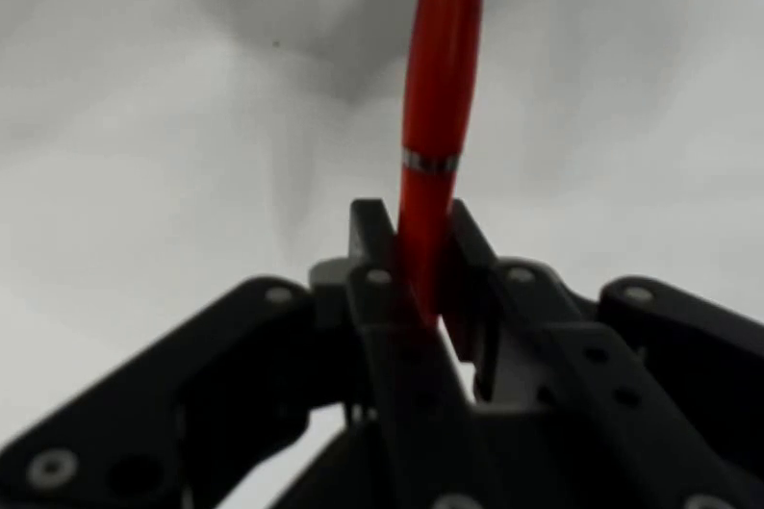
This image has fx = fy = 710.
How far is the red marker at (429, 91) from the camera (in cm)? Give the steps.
Real span: about 1.3 cm
Opposite edges: (406, 88), (472, 98)
Span in the image = sqrt((472 - 406)^2 + (98 - 88)^2) = 67 px
Depth = focal length * real span / span in the image = 710 * 1.3 / 67 = 13.8 cm
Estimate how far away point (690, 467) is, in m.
0.074
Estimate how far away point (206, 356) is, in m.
0.103
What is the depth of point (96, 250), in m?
0.249
